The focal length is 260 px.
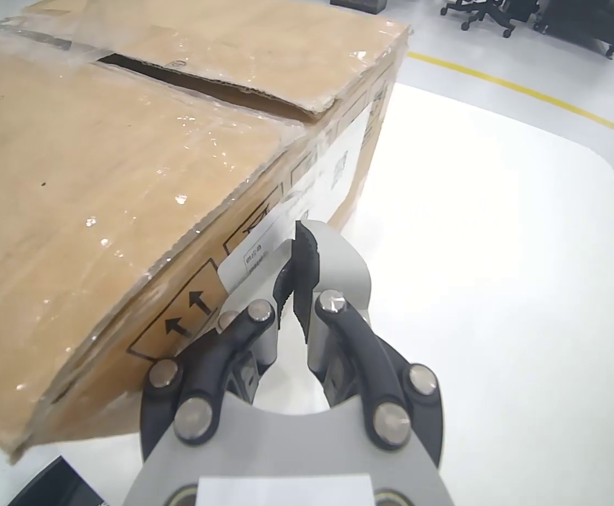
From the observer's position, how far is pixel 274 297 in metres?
0.100

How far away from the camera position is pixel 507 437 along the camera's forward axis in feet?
0.624

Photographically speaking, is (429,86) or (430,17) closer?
(429,86)

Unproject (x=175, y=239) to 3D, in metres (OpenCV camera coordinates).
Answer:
(-0.036, -0.003, 0.070)

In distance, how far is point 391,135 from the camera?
35.4cm

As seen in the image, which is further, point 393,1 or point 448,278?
point 393,1

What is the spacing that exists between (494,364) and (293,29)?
0.282 m

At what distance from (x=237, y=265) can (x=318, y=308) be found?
34 millimetres

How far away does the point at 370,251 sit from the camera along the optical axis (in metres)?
0.264

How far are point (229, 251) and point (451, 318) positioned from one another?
0.721 feet

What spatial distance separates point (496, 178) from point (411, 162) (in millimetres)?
107

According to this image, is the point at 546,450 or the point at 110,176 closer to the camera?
the point at 110,176

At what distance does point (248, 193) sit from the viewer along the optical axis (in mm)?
84

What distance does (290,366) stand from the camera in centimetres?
20.9

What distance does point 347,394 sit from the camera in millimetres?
77

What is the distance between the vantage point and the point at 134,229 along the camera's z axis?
7.2 centimetres

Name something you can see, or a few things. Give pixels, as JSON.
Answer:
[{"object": "dark slit", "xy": [193, 79]}]

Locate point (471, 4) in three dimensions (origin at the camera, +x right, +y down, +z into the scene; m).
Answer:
(1.477, -2.210, 2.119)
